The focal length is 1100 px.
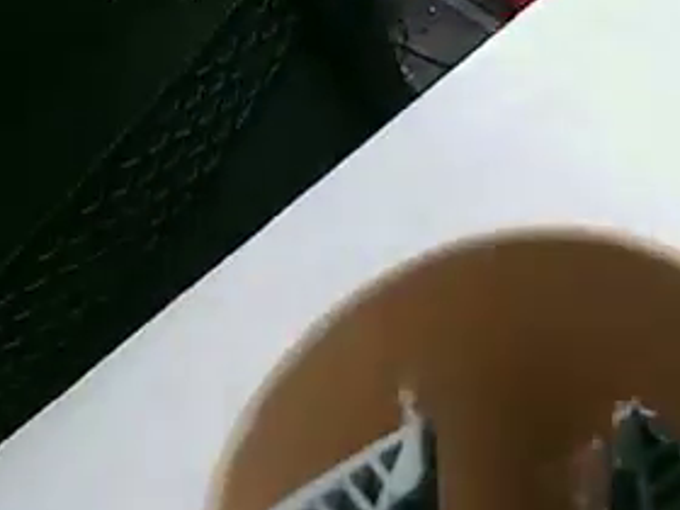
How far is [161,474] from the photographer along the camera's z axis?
325 mm

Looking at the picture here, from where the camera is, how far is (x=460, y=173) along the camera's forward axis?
32.6 centimetres

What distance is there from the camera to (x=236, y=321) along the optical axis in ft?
1.100

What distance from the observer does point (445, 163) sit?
0.329 meters

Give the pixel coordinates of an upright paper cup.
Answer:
(520, 314)

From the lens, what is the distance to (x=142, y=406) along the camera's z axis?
1.102ft

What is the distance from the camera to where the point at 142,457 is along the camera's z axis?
0.329 metres

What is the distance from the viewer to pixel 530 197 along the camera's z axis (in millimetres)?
315

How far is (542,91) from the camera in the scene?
32.8 cm
